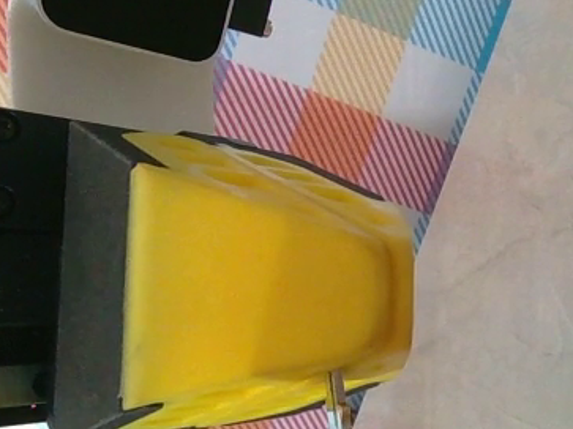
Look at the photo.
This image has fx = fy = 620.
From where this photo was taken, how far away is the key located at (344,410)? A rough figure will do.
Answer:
3 inches
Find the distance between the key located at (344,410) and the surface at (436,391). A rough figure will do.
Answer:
19 inches
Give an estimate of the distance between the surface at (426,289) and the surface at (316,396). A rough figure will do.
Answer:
21 inches
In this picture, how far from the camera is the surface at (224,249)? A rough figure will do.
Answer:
3 inches
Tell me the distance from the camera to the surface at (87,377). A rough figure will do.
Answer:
4 inches
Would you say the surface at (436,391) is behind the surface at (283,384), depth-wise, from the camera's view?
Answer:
Yes
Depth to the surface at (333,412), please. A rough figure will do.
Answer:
3 inches
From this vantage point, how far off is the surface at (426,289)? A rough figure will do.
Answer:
24 inches
